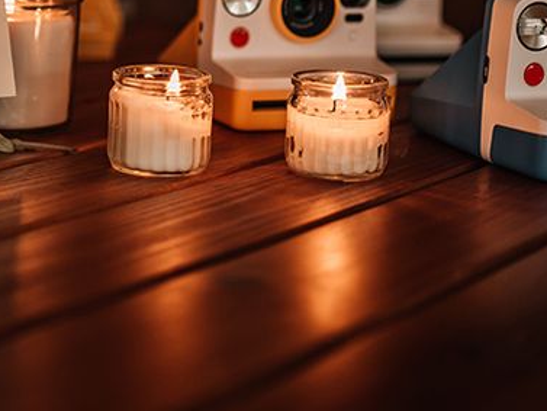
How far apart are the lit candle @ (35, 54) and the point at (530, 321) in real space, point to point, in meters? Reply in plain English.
distance from the lit candle @ (35, 54) to the point at (530, 321) is roughly 0.313 m

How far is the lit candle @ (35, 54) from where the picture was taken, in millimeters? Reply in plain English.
Seen from the camera, the lit candle @ (35, 54) lies at a depth of 937 mm.

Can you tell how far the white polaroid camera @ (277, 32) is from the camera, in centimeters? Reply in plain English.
The z-distance from the camera to the white polaroid camera @ (277, 32) is 101.0 cm.

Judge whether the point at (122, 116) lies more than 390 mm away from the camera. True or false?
True.

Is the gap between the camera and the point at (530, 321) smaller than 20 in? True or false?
False.

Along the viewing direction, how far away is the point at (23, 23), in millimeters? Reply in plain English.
The distance from the camera to the point at (23, 23) is 935 mm.

